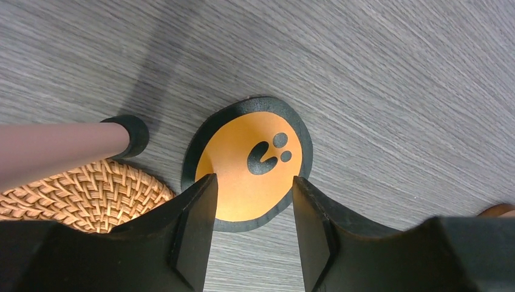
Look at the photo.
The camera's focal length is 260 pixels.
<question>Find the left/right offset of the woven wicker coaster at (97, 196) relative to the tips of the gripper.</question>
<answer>left by 80 millimetres</answer>
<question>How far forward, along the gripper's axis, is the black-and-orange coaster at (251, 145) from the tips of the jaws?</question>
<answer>~18 millimetres</answer>
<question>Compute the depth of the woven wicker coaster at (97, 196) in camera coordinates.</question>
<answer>~135 millimetres</answer>
